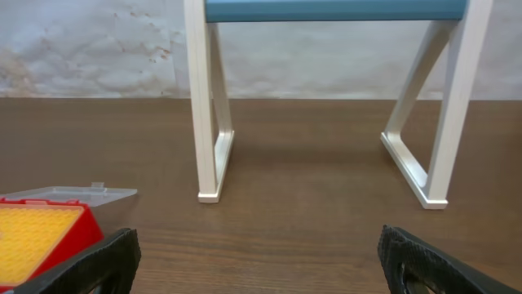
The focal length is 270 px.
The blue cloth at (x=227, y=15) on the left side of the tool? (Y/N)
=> Y
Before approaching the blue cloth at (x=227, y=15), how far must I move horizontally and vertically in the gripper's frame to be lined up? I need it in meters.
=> left 0.038 meters, then up 0.065 meters
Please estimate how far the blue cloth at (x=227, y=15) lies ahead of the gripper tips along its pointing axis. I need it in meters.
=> 0.233 meters
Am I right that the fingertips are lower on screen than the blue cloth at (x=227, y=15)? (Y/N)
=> Y
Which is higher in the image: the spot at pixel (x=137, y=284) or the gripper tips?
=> the gripper tips
